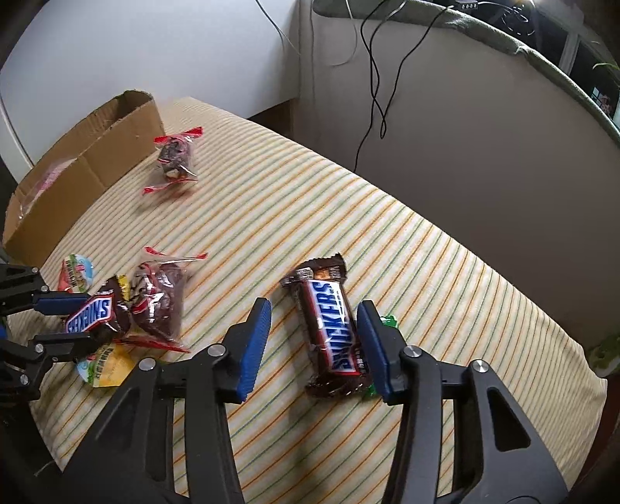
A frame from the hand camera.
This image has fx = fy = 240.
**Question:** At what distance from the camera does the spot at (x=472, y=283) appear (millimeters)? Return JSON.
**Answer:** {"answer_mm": 150}

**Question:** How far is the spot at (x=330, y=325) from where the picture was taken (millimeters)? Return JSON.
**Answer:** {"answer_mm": 118}

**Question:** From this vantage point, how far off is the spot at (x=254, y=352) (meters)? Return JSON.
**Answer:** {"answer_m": 0.085}

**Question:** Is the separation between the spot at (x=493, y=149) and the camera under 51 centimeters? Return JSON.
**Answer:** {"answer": true}

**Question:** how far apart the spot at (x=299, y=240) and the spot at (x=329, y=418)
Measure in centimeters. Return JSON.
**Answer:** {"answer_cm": 11.8}

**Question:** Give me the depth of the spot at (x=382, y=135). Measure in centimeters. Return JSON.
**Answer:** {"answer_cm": 47.9}

